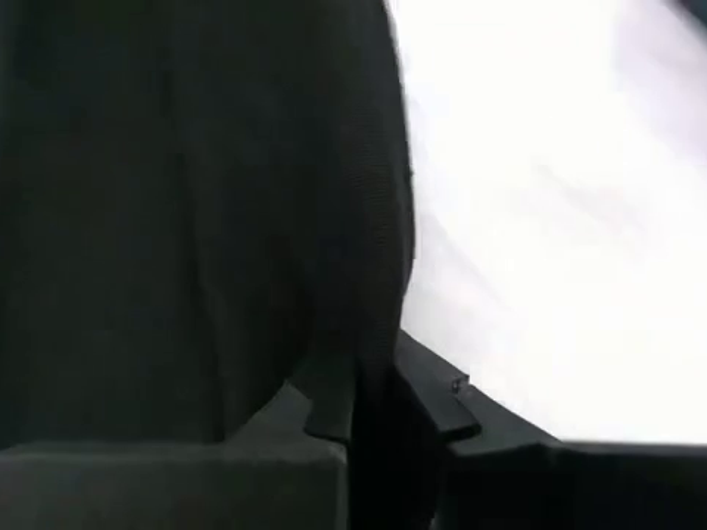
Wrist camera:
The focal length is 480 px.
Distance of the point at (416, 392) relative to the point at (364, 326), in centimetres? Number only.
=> 2.6
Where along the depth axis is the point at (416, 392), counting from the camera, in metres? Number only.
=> 0.073
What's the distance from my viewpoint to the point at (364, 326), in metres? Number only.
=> 0.097
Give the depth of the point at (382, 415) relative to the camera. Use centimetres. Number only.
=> 8.8
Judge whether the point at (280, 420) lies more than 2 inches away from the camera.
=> Yes.
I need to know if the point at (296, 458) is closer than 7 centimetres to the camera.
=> Yes.
